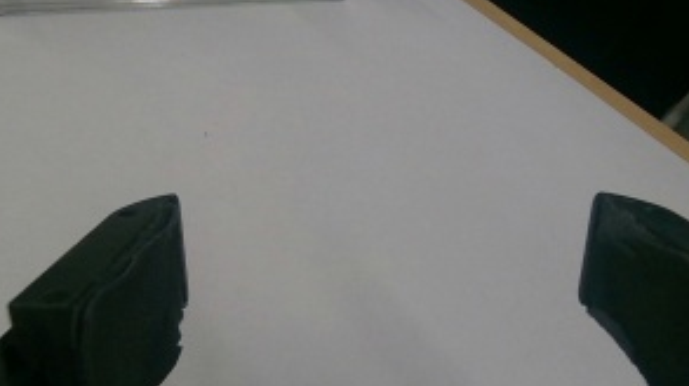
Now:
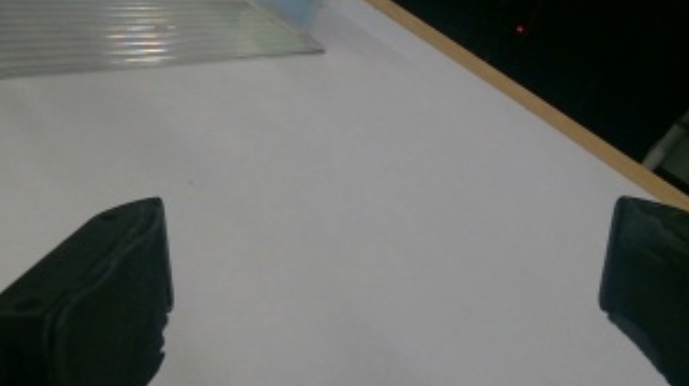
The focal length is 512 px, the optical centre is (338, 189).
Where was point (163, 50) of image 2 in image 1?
out of view
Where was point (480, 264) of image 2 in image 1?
[510, 228]
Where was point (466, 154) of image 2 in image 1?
[493, 111]
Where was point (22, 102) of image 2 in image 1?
[23, 42]
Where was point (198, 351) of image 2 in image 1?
[217, 315]
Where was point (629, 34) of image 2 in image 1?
out of view
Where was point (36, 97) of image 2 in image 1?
[38, 37]
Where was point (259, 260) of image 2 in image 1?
[280, 218]
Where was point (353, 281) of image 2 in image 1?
[379, 243]
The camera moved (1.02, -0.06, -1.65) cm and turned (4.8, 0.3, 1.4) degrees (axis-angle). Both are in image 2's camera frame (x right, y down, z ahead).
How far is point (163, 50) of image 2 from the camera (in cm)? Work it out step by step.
Match in image 1: out of view, so can't triangulate
Estimated depth ~ 34.2 cm
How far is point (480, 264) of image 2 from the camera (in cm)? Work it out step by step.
Match in image 1: (510, 228)
Lens distortion: small
Corrected for the turn = (510, 228) rotated by (-4.8, -0.3, -1.4) degrees = (510, 267)
Shift in x = 510 - 480 = 30 px
Pixels from centre = 510 - 338 = 172 px
Depth = (focal length * move right - pixels from centre * move ahead) / shift = (512 * 1.02 - 172 * (-1.65)) / 30 = (522.24 - (-283.8)) / 30 = 806.04 / 30 = 26.9 cm
